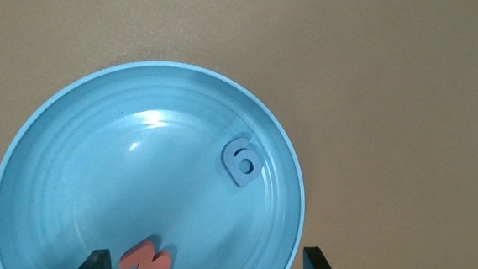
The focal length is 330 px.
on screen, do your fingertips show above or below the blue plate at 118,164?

Below

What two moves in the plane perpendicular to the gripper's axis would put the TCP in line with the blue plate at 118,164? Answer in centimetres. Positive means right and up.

[-6.5, 3.2]

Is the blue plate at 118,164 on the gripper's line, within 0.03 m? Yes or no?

No

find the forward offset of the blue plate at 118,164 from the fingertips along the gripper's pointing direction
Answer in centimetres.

6.4

